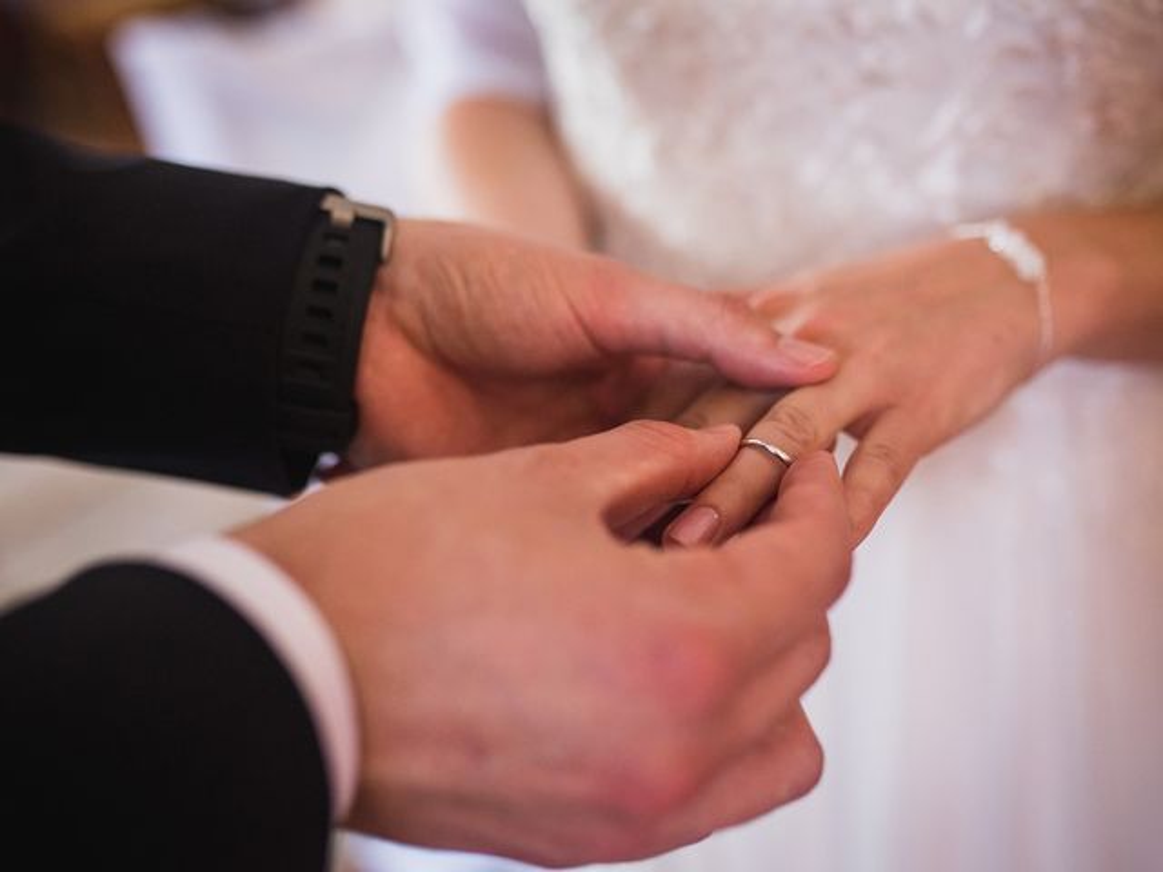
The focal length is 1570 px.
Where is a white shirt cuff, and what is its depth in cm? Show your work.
Location: (288, 645)
Edges: (211, 536), (353, 798)
Size in pixels = sqrt((353 - 211)^2 + (798 - 536)^2) = 298 px
True size ≈ 6.7 cm
Depth = focal length * true size / size in pixels = 1570 * 6.7 / 298 = 35.3 cm
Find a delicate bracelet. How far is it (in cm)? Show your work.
Location: (1022, 267)
Edges: (989, 222), (1053, 351)
Size in pixels = sqrt((1053 - 989)^2 + (351 - 222)^2) = 144 px
True size ≈ 4.5 cm
Depth = focal length * true size / size in pixels = 1570 * 4.5 / 144 = 49.1 cm
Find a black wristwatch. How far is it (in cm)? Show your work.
Location: (329, 331)
Edges: (297, 480), (355, 204)
Size in pixels = sqrt((355 - 297)^2 + (480 - 204)^2) = 282 px
True size ≈ 8.5 cm
Depth = focal length * true size / size in pixels = 1570 * 8.5 / 282 = 47.3 cm
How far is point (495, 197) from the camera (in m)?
0.599
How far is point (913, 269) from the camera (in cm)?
48.8
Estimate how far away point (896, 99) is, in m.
0.497
